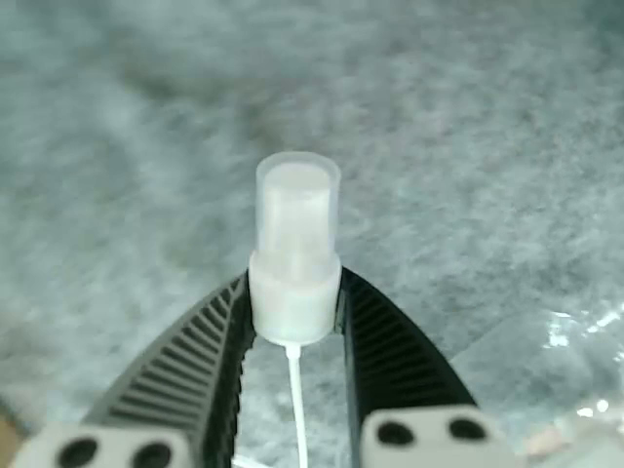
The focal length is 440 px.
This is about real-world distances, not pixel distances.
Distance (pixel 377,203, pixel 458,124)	1.2 inches.
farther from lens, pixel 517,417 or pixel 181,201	Pixel 517,417.
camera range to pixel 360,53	4.3 inches.
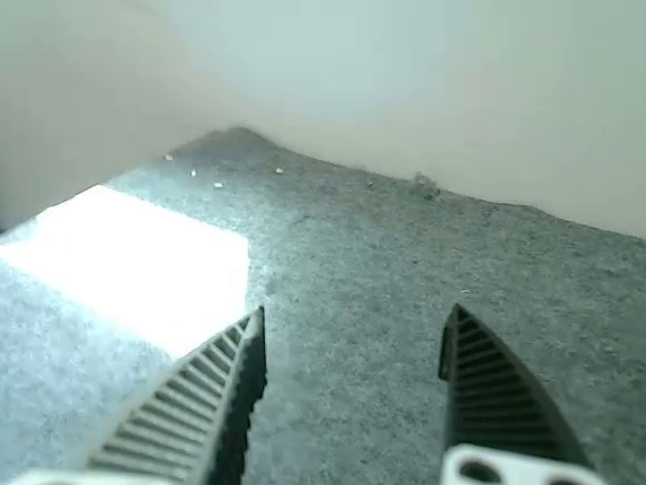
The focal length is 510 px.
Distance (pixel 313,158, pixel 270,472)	15.5 inches.
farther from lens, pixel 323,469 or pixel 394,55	Pixel 394,55.
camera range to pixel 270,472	10.4 inches.
